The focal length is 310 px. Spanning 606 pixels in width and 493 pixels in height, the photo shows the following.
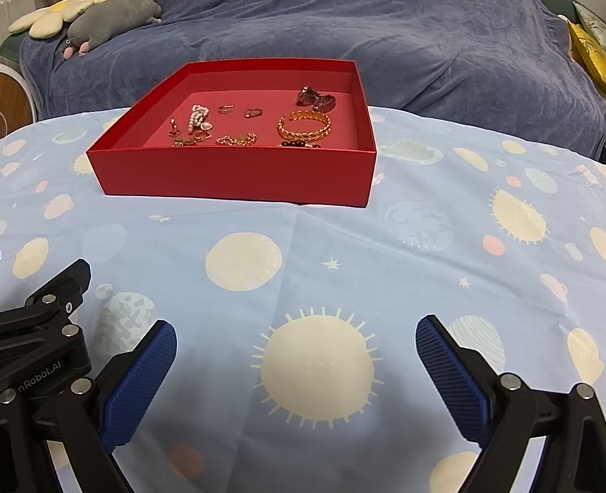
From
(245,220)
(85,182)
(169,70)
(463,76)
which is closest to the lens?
(245,220)

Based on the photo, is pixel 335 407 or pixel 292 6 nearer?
pixel 335 407

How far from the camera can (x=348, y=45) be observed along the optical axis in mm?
669

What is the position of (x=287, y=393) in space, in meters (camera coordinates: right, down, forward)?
(-0.008, 0.076, 0.146)

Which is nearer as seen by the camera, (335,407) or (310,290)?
(335,407)

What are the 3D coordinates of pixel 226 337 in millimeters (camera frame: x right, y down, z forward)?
(-43, 52, 165)

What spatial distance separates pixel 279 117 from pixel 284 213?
0.161 m

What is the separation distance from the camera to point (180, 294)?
182 mm

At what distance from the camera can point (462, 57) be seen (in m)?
0.657

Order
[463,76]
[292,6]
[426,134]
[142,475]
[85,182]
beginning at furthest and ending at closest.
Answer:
1. [292,6]
2. [463,76]
3. [426,134]
4. [85,182]
5. [142,475]

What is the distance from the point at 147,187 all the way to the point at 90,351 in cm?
14.4

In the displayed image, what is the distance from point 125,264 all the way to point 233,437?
0.140 m

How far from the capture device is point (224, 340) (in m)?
0.164

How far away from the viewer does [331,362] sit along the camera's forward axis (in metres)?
0.157

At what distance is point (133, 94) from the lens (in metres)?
0.777

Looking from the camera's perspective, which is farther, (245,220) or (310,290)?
(245,220)

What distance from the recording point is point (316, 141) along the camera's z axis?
297 millimetres

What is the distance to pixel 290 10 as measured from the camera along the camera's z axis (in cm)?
86.2

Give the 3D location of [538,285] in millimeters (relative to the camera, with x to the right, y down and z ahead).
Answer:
(184, 33, 185)

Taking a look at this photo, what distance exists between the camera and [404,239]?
214mm

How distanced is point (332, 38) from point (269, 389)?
0.824 metres

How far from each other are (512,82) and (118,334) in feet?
3.310

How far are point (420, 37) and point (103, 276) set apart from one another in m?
0.983
